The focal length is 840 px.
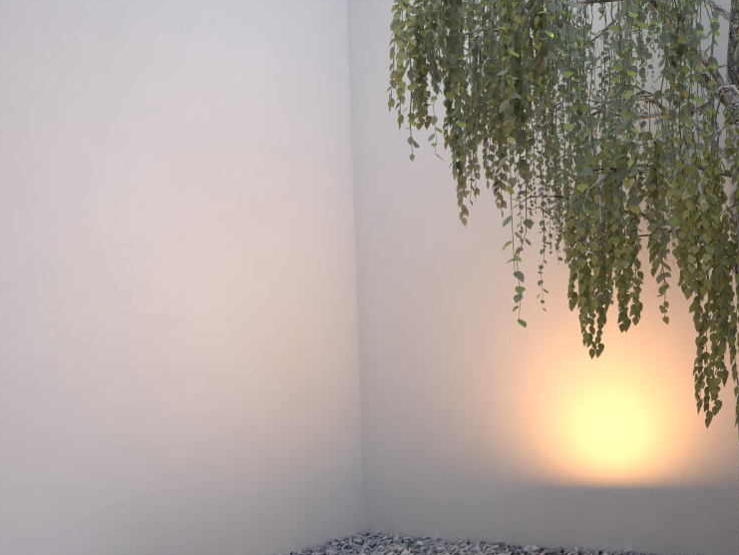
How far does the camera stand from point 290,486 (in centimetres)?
422

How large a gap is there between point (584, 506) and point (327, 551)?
127cm

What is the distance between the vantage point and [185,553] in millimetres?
3789

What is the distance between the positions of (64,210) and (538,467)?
222 cm

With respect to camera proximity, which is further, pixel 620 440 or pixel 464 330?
pixel 464 330

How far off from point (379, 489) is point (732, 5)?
2.92 meters

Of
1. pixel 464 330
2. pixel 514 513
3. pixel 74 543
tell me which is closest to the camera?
pixel 74 543

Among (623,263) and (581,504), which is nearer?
(623,263)

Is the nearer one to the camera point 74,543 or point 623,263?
point 623,263

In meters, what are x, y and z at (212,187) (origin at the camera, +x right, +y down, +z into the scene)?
(-0.69, -0.39, 4.11)

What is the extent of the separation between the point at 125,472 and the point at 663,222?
2.36 metres

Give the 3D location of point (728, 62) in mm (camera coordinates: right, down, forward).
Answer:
(1156, -723, 2673)

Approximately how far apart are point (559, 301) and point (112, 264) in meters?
1.86

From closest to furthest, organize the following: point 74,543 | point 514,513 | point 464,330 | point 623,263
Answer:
point 623,263 < point 74,543 < point 514,513 < point 464,330

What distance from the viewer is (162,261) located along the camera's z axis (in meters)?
3.89

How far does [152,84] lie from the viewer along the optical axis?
13.0 feet

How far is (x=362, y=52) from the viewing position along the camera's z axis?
4749mm

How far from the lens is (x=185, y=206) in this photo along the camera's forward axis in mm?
4004

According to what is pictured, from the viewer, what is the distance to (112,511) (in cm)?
360

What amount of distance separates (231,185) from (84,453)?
53.3 inches

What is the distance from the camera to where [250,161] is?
14.0ft

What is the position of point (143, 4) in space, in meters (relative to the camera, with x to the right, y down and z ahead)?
(-0.93, -1.13, 3.98)

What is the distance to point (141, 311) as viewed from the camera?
379 centimetres
